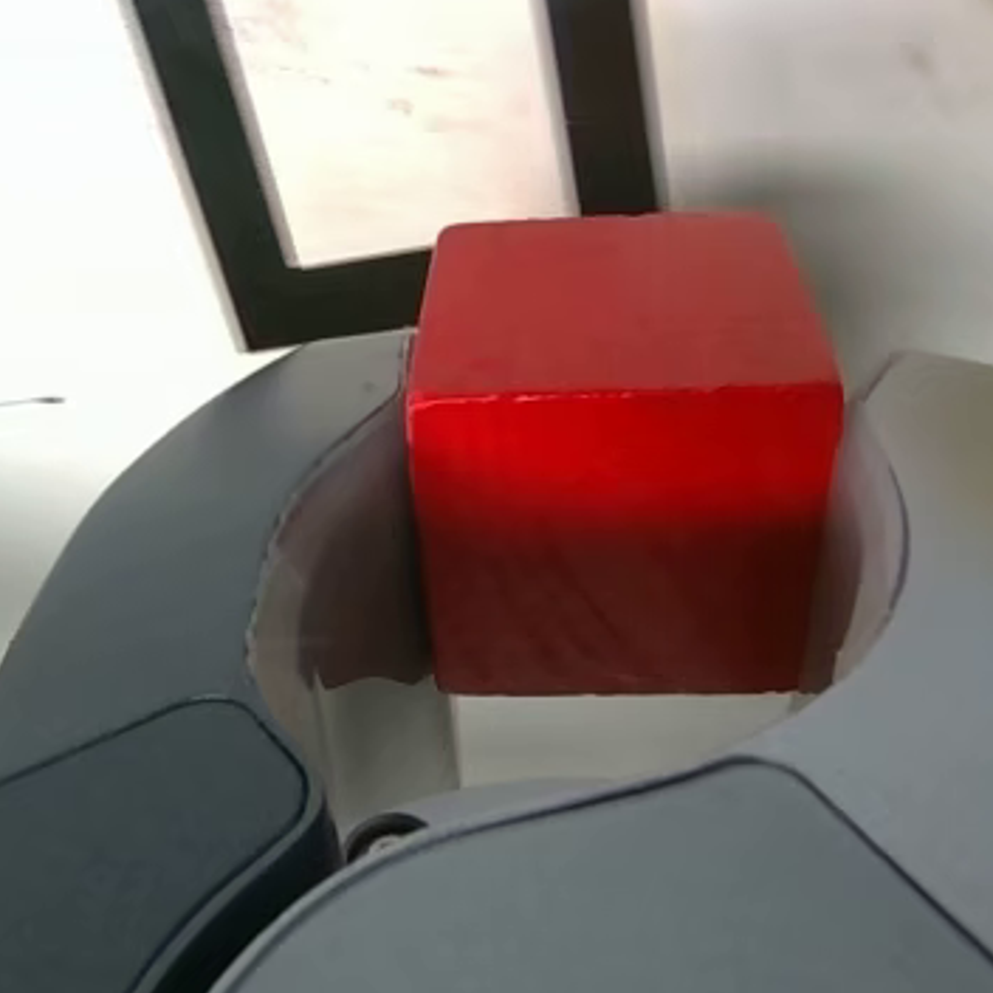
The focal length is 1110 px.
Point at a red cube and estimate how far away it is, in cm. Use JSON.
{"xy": [627, 399], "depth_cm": 9.7}
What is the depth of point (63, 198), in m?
0.240
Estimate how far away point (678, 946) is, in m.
0.054
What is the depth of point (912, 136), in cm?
20.8
